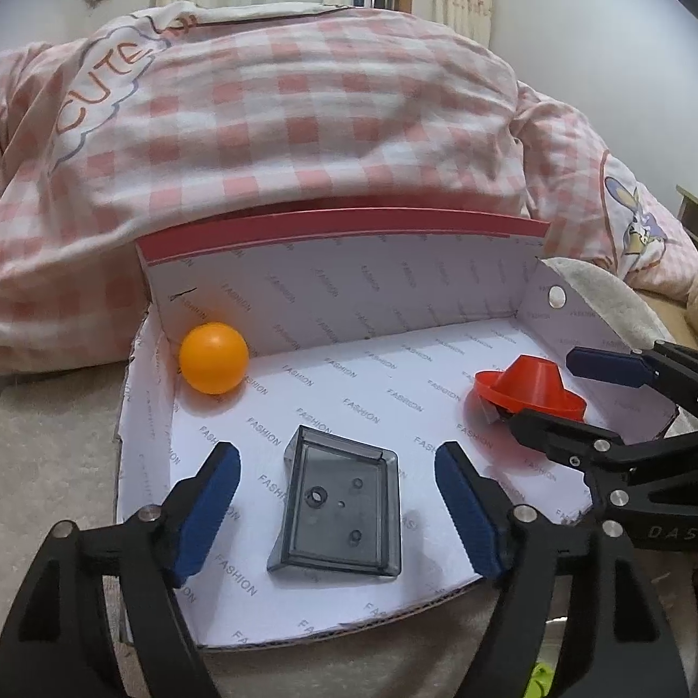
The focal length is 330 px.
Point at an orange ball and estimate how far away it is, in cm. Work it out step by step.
Location: (213, 353)
Endpoints: (213, 322), (213, 394)
Span in the image = 394 - 322 = 72 px
Real span ≈ 3.8 cm
Distance from the camera = focal length × real span / span in the image = 330 × 3.8 / 72 = 17.4 cm
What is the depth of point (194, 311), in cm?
17.2
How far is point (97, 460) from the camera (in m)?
0.141
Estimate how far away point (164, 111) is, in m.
0.125
